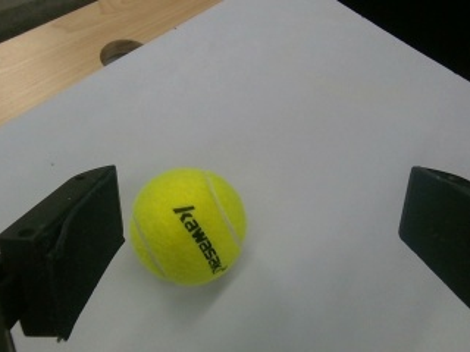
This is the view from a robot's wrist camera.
1. How far should the jaws open to grab the tennis ball?
A. 20.9cm
B. 11.2cm
C. 6.0cm
C.
